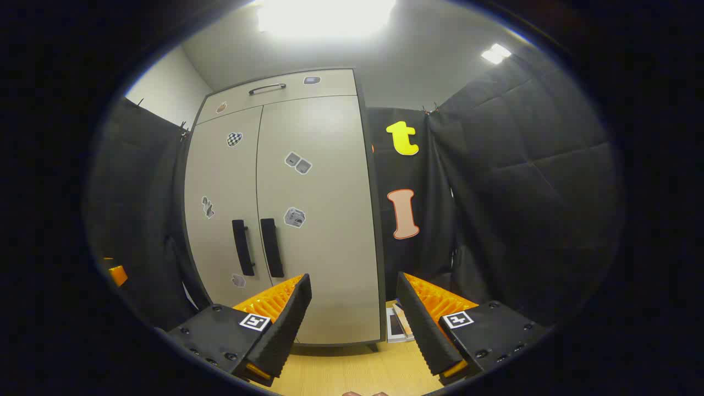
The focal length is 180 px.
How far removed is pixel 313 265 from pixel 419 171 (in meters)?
0.939

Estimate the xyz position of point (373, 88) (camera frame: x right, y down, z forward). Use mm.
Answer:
(160, -994, 1097)

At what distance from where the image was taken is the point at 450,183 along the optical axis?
0.984 meters

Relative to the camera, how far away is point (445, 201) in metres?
0.989

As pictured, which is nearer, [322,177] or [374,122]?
[322,177]

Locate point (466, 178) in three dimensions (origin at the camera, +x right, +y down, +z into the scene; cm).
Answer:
(63.3, -14.9, 83.5)

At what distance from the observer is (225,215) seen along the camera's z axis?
0.341 m

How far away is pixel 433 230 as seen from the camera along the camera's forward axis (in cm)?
100.1

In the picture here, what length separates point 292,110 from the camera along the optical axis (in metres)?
0.371

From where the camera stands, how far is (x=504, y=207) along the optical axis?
0.585 metres

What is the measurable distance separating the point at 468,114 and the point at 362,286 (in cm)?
104.6

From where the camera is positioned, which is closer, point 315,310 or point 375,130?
point 315,310

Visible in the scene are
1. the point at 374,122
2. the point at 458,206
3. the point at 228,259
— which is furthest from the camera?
the point at 374,122

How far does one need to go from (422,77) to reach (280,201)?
4.949ft

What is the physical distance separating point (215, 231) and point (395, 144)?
105.5 cm

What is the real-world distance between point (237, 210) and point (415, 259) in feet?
3.247

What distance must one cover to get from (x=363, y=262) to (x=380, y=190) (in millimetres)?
673

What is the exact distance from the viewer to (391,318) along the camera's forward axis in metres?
0.608

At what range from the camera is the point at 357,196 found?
370mm

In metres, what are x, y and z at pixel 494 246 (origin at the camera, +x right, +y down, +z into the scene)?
(0.712, 0.256, 0.653)

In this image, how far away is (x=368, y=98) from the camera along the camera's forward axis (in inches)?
42.70

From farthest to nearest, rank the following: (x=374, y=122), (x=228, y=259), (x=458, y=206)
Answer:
(x=374, y=122), (x=458, y=206), (x=228, y=259)

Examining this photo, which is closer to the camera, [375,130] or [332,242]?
[332,242]
